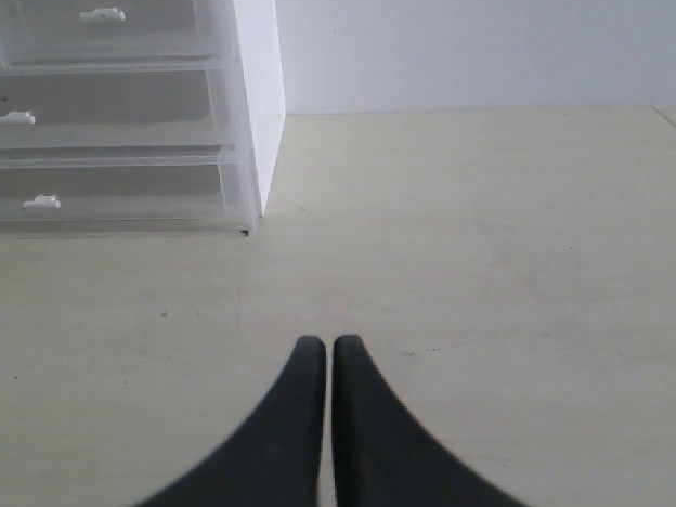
I want to know how far the spot at pixel column 418, row 496 is from the camera. Answer in m. Roughly 0.063m.
What depth would a depth sensor at the camera report for the spot at pixel column 144, row 330, in m? Roughly 0.379m.
Check which of the spot at pixel column 211, row 395 and the spot at pixel column 575, row 118 is farther from the camera. The spot at pixel column 575, row 118.
Would the spot at pixel column 665, row 300 be farther from the viewpoint than the spot at pixel column 198, row 425? Yep.
Camera distance of the spot at pixel column 373, row 468, in m? Roughly 0.069m.
The spot at pixel column 575, row 118 and the spot at pixel column 198, row 425: distance, in m? Roughly 0.548m.
